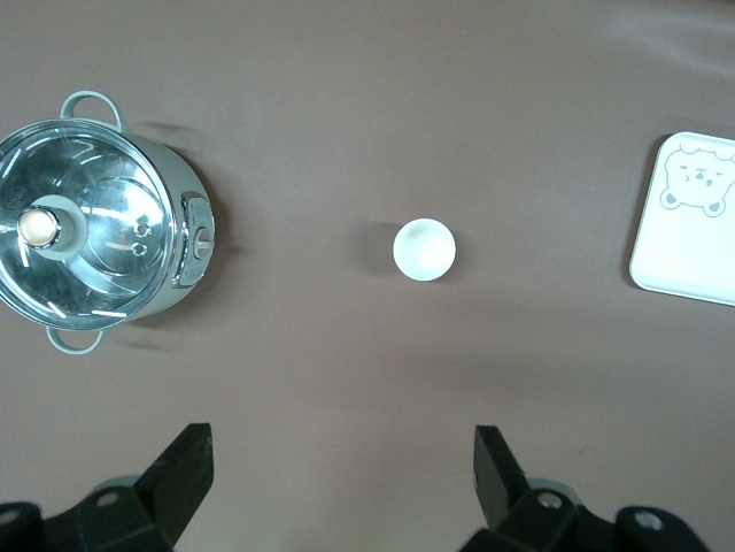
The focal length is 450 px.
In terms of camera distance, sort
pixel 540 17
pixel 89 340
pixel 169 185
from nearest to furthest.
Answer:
pixel 169 185 → pixel 540 17 → pixel 89 340

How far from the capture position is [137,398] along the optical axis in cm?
67.2

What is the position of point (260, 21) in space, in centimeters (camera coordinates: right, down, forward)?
(-15.3, -35.7, 60.7)

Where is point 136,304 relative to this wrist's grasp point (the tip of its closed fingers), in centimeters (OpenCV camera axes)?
(-27.1, -3.5, 36.6)

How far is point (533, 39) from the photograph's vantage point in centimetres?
60.4

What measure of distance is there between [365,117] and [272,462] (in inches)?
20.84

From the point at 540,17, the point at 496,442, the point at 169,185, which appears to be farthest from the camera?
the point at 540,17

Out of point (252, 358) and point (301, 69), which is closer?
point (301, 69)

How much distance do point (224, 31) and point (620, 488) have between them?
88.5 cm

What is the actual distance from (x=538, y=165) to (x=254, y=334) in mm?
474

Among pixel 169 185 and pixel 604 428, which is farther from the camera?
pixel 604 428

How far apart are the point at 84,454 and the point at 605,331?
81.3cm

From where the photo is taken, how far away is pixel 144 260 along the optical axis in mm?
581

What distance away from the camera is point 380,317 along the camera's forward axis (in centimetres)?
65.2

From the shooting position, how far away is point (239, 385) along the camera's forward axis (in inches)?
26.27

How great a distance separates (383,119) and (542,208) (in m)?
0.26

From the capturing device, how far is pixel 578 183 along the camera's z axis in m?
0.62

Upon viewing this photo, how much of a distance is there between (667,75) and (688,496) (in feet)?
2.04

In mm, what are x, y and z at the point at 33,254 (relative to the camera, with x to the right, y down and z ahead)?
(-412, -32, 538)

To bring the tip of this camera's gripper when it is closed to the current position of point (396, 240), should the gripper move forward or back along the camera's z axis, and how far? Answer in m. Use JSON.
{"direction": "forward", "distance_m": 0.396}

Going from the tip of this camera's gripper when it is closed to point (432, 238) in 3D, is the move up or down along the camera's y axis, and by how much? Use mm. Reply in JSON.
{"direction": "up", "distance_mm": 116}

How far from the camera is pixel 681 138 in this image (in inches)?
23.94

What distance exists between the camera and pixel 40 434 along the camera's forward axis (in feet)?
2.23

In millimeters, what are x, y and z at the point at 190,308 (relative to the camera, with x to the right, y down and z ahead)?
(-267, 41, 655)

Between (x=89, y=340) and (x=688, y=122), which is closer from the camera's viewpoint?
(x=688, y=122)

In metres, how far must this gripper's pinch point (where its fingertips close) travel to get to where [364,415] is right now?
0.52

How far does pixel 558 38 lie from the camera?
23.77 inches
